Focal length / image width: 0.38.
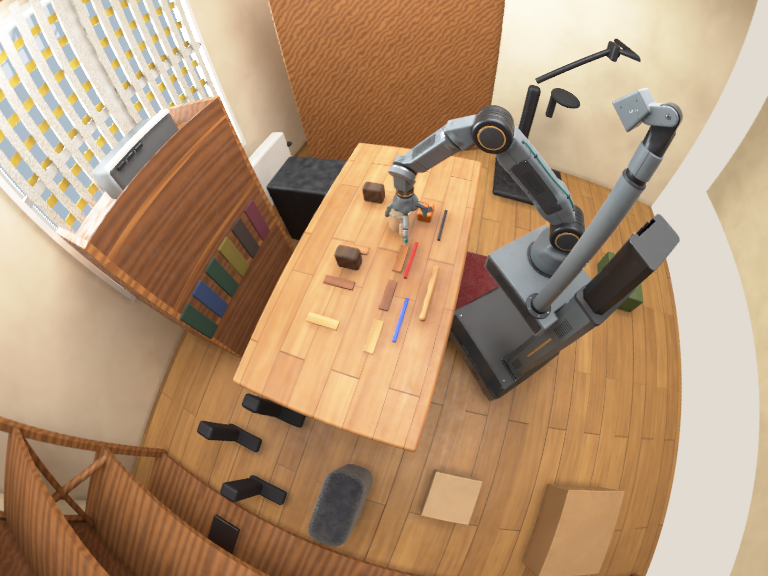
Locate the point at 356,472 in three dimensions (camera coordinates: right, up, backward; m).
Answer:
(-0.123, -0.824, -1.140)

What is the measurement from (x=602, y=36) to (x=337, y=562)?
369.8 cm

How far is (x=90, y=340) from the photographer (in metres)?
1.049

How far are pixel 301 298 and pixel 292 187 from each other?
2.839 feet

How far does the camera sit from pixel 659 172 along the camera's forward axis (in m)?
1.771

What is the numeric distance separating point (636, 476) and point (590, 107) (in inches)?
107.68

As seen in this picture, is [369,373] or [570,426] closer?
[369,373]

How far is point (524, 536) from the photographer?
1089 mm

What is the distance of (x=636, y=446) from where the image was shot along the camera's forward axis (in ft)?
3.967

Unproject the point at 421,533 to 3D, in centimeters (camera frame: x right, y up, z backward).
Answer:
(19.8, -129.7, -117.5)

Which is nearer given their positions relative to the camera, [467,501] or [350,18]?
[467,501]

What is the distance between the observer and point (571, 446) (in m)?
1.304

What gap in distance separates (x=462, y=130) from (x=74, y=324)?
1.942m

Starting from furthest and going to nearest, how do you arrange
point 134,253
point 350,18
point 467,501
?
point 350,18, point 467,501, point 134,253

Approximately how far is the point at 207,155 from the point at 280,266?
977 mm

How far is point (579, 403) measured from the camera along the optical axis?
1.417 metres

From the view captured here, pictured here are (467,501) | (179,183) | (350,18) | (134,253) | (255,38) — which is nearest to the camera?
(134,253)

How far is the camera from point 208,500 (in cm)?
121.6

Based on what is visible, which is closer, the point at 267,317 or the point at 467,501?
the point at 267,317

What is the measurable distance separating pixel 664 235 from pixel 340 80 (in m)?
2.065

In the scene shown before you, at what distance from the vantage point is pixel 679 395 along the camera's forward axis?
1.287 m

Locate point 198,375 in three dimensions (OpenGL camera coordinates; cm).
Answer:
(-125.3, -59.1, -166.5)

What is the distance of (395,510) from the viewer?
125.1cm
